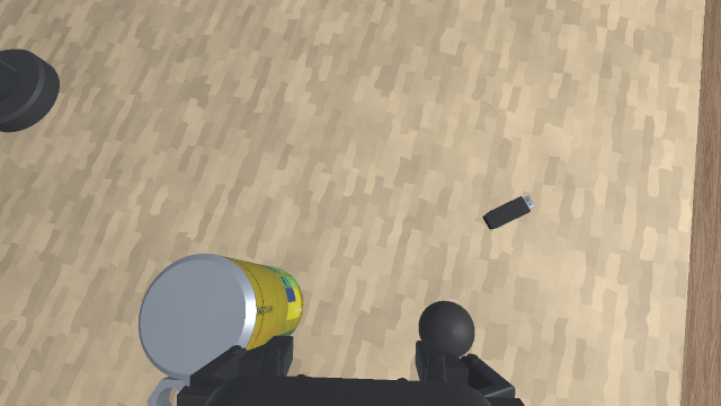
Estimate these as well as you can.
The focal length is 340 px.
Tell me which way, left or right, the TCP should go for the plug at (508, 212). right
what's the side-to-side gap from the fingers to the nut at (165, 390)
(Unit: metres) left by 0.157 m
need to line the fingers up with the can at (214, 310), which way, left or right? left
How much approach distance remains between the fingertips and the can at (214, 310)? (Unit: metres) about 0.019 m
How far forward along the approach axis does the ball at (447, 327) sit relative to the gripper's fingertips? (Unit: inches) about 3.2 in
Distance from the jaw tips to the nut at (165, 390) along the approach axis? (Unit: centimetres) about 10.6 cm
